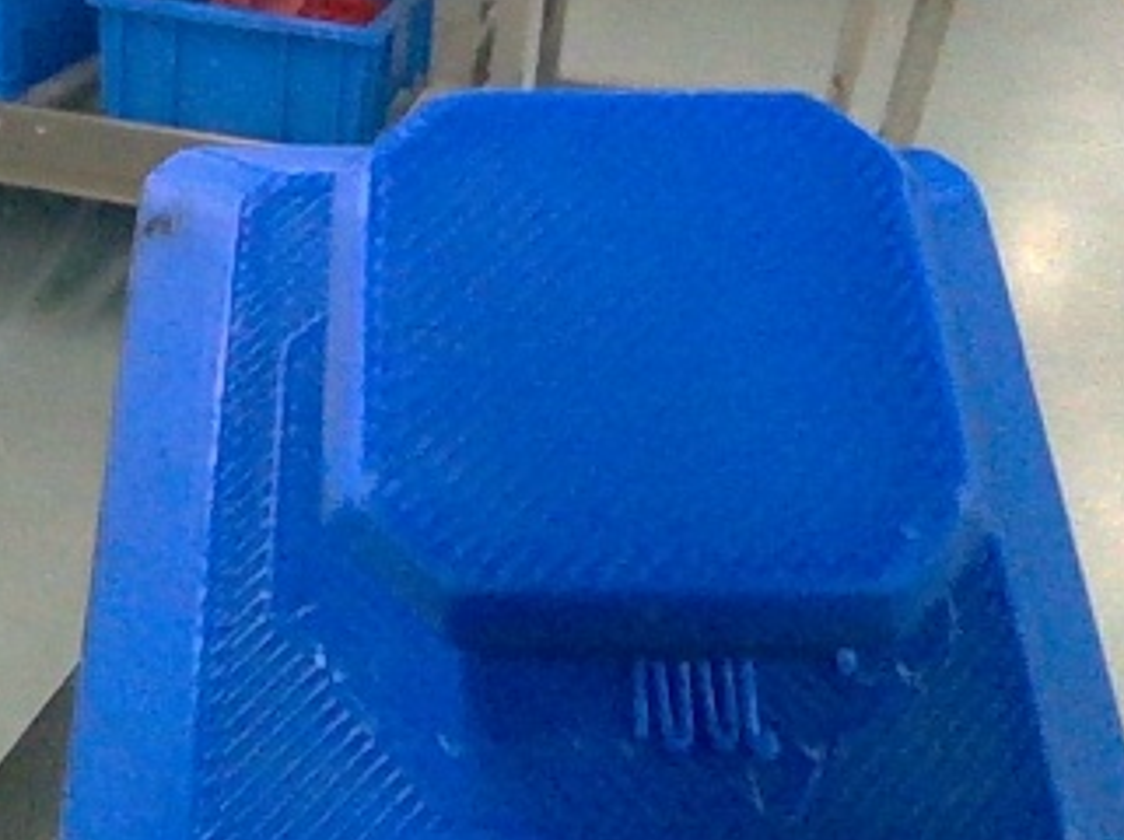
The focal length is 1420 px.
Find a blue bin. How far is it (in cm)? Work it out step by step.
Pixel: (565, 369)
Endpoints: (89, 605), (1087, 605)
Span in the image = 1087 - 89 = 998 px
Actual span ~ 4.8 cm
Distance from the camera = focal length * actual span / span in the image = 1420 * 4.8 / 998 = 6.8 cm
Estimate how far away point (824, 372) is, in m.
0.062
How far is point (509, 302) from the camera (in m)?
0.064
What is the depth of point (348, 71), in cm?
162.4
